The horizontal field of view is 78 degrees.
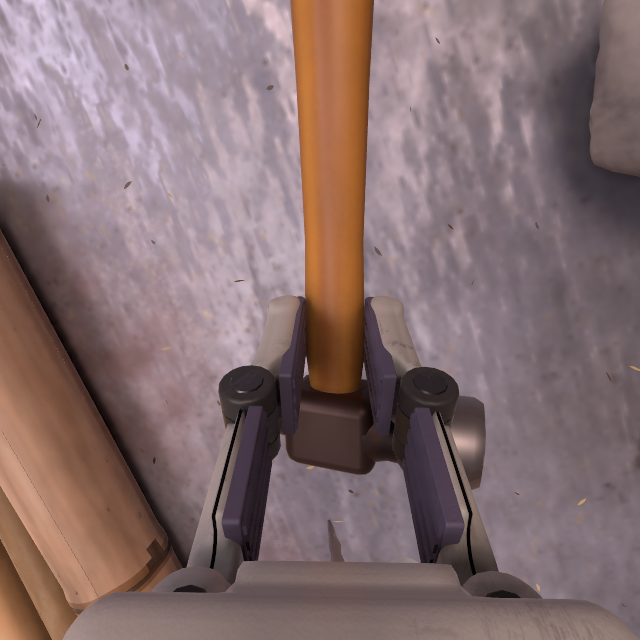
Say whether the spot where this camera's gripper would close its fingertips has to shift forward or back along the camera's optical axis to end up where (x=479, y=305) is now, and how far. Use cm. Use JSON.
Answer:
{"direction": "forward", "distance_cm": 14.2}

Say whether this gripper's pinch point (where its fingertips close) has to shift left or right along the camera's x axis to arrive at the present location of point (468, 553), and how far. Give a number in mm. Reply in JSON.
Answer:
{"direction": "right", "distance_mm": 22}

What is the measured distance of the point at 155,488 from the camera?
34.7cm

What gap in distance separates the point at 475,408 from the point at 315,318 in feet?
0.20

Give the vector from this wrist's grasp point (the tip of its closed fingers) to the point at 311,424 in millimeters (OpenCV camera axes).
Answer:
(-8, 29, 7)

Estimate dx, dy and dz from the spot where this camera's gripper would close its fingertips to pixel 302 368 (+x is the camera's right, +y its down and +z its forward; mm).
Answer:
(-11, 7, -3)

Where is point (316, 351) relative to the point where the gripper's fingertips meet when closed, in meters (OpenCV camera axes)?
(-0.007, 0.002, 0.006)

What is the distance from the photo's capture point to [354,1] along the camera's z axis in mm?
112

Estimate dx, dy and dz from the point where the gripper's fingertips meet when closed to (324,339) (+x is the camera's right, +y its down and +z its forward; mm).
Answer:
(-4, -3, 3)

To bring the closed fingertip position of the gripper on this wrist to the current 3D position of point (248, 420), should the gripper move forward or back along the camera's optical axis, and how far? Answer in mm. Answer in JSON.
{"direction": "back", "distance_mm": 44}

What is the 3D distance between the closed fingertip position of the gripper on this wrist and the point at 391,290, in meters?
0.16

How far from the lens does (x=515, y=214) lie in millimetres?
262

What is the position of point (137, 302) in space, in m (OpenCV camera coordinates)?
(-0.144, -0.014, 0.309)

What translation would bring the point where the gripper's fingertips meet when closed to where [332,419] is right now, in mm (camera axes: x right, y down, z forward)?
(-1, 26, 4)

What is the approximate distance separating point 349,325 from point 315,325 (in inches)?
0.48

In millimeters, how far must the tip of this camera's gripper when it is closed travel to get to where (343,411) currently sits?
23

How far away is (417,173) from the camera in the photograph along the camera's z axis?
0.864 feet

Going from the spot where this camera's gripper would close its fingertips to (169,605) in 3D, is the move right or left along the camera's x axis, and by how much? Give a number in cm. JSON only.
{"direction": "left", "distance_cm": 2.4}

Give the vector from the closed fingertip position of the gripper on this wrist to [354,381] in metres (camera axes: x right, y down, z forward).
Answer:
(0.007, 0.013, 0.008)

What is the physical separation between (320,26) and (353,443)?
132 millimetres
